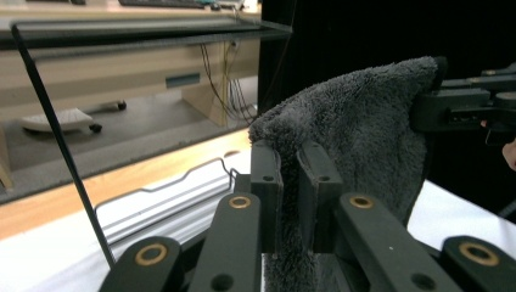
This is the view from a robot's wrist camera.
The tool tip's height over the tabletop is twenty-three centimetres.
